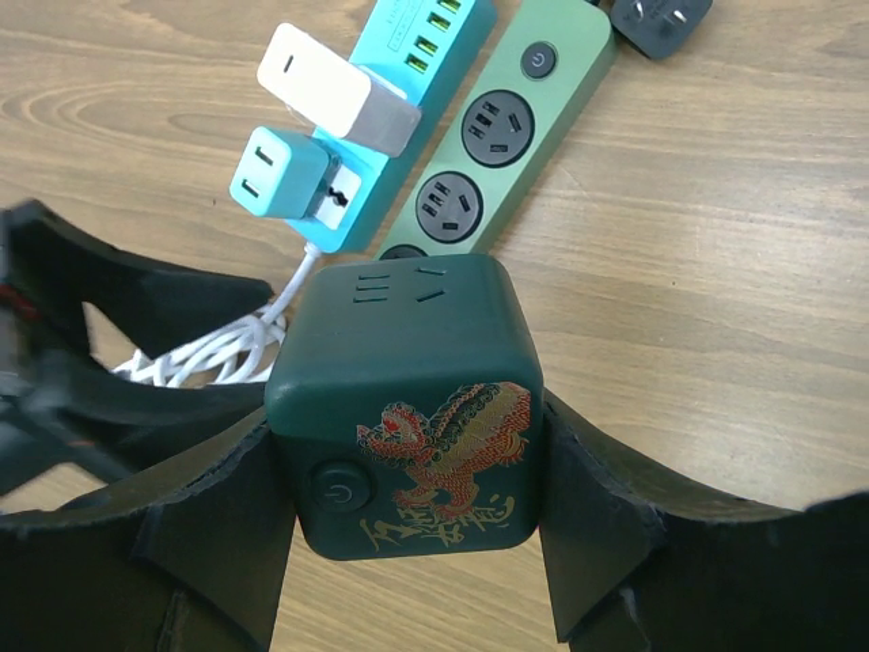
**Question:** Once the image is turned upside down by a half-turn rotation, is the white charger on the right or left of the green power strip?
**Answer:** Right.

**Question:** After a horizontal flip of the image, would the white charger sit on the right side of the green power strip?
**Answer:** Yes.

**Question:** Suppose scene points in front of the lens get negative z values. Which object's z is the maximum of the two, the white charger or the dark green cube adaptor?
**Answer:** The dark green cube adaptor.

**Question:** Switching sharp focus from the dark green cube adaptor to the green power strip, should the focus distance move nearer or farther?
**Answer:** Farther.

